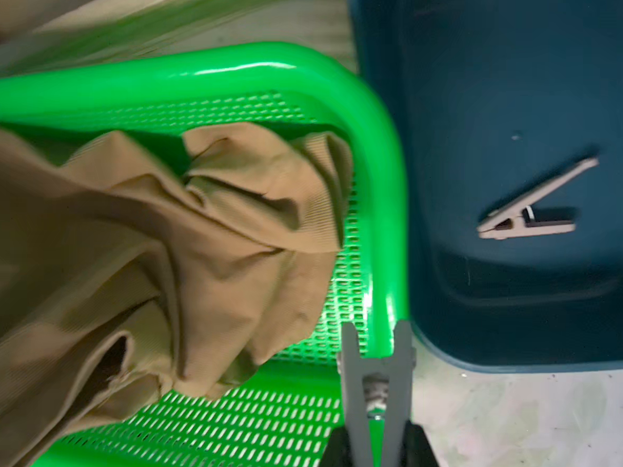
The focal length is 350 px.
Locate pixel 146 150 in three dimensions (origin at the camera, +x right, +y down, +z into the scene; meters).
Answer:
(-0.110, -0.053, 0.267)

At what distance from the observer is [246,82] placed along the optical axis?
0.18m

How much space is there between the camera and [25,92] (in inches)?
9.26

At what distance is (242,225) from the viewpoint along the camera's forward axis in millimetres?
256

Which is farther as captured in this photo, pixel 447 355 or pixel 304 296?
pixel 304 296

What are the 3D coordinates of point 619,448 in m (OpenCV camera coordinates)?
(0.229, 0.149, 0.229)

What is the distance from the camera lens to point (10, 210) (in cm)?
26.6

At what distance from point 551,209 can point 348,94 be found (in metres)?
0.15

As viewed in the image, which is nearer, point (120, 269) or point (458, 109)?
point (458, 109)

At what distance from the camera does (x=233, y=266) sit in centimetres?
28.6

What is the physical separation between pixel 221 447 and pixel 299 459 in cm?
6.4

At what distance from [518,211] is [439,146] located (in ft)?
0.21

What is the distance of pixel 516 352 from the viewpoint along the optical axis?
193 millimetres

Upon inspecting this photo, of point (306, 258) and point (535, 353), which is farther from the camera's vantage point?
point (306, 258)

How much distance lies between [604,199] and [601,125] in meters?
0.04

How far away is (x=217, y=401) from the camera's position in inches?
12.66

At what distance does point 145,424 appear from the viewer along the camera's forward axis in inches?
12.56
